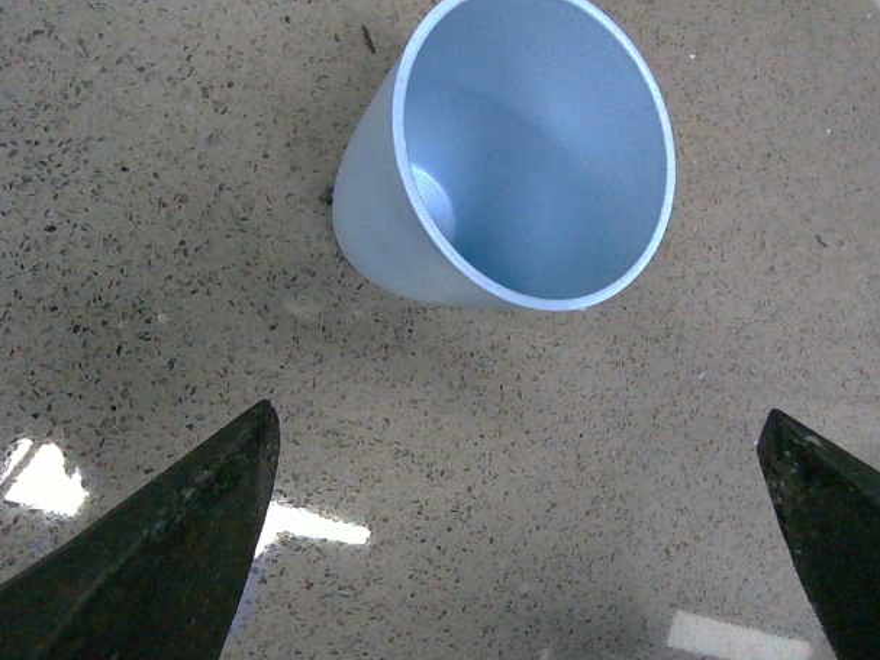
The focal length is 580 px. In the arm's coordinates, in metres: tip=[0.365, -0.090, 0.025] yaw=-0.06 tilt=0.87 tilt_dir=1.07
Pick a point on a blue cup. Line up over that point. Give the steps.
Blue cup: at (540, 153)
Where the gripper would land: (328, 439)
Error right in the picture ≈ 0.045 m
Error up in the picture ≈ 0.093 m
Picture right, in the arm's axes = (cos(yaw), sin(yaw)) = (cos(-0.06), sin(-0.06)) = (0.998, -0.060)
Picture up, in the arm's axes = (-sin(yaw), cos(yaw)) = (0.060, 0.998)
Move = error right × picture right + error up × picture up = 0.045 × (0.998, -0.060) + 0.093 × (0.060, 0.998) = (0.050, 0.090) m
Goal = tip + move = (0.365, -0.090) + (0.050, 0.090) = (0.415, 0.000) m
Distance to move = √(0.050² + 0.090²) = 0.103 m
Lined up to begin with (within 0.02 m)? 0.103 ≥ 0.02, so no
